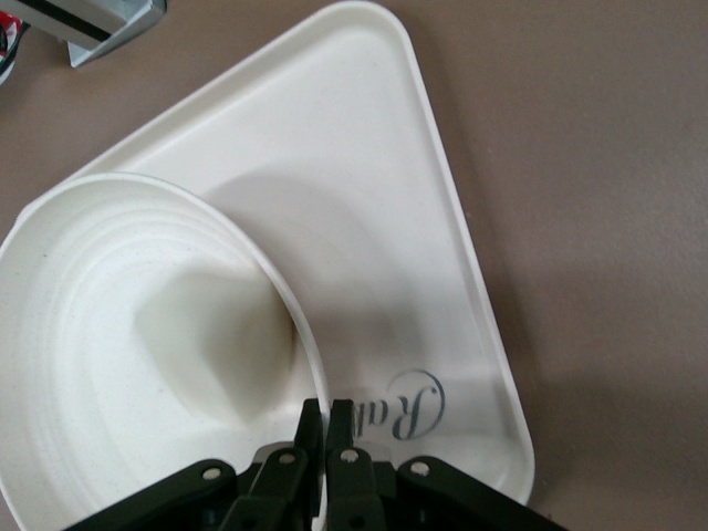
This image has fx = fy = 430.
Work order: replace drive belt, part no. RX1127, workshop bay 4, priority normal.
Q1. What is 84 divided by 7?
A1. 12

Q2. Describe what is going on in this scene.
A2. A black gripper is at the rim of a round white bowl, which sits over part of a white rectangular tray with rounded corners. The tray has dark cursive lettering on it and rests on a plain brown surface. Part of a metallic object and a bit of something red show at the top left.

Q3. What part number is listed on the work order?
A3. RX1127

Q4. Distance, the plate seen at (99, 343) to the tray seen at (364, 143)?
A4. The distance of the plate seen at (99, 343) from the tray seen at (364, 143) is about 16 cm.

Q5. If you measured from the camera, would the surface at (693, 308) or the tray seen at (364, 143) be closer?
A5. For the surface at (693, 308) versus the tray seen at (364, 143), closer to the camera is the surface at (693, 308).

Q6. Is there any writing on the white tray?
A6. Yes, dark cursive lettering.

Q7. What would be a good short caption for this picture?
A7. Gripper at the rim of a white bowl

